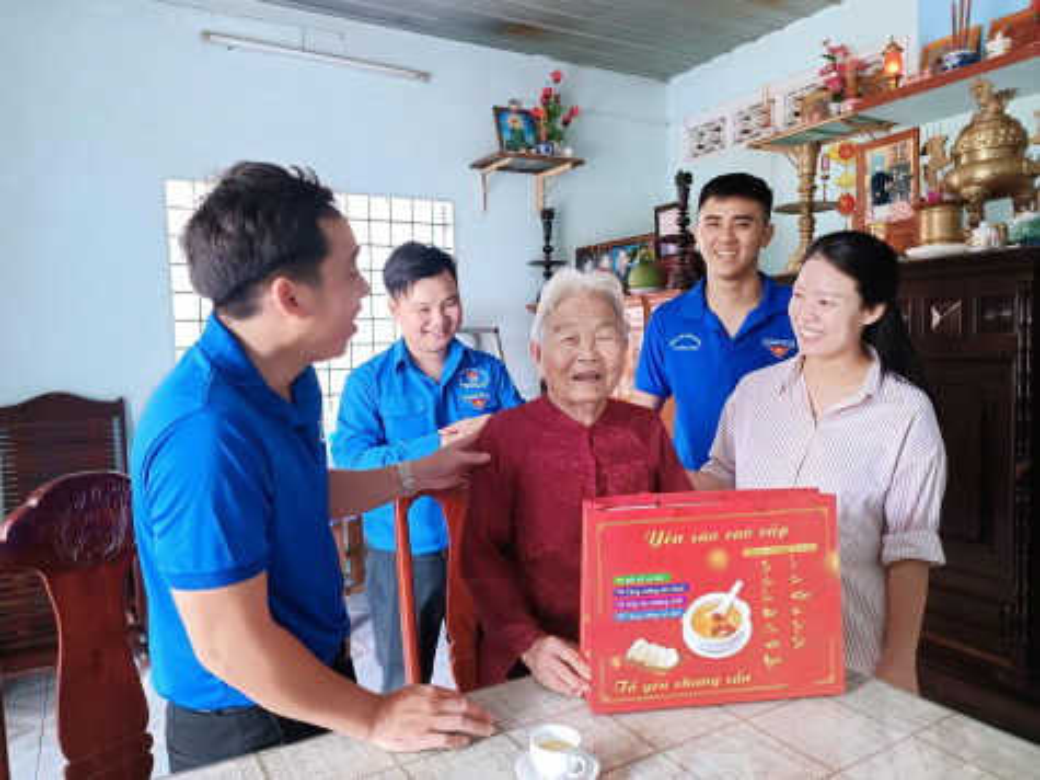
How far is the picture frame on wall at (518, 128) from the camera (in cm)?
468.8
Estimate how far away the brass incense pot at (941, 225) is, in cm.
268.0
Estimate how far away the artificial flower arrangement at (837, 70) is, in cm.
379.4
